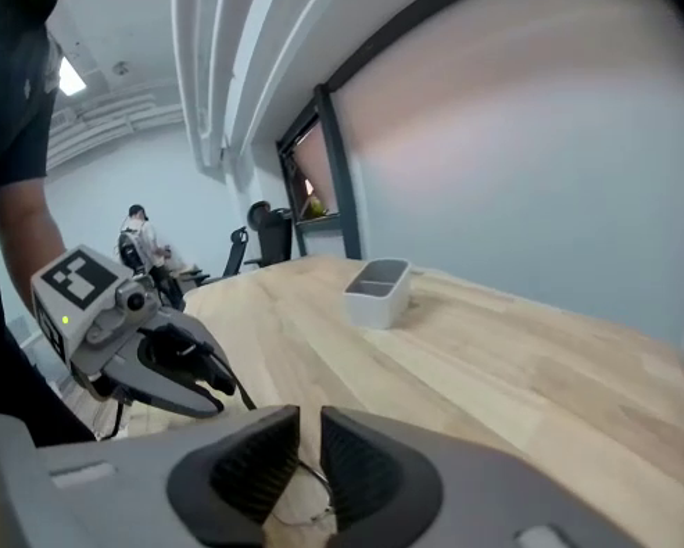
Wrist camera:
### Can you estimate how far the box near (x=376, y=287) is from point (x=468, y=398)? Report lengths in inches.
9.4

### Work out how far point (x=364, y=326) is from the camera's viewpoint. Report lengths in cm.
36.6

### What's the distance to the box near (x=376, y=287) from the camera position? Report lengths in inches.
15.4

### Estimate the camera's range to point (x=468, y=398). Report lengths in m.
0.191

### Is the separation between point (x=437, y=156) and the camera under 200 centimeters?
Yes.

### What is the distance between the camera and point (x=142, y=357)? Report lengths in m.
0.114

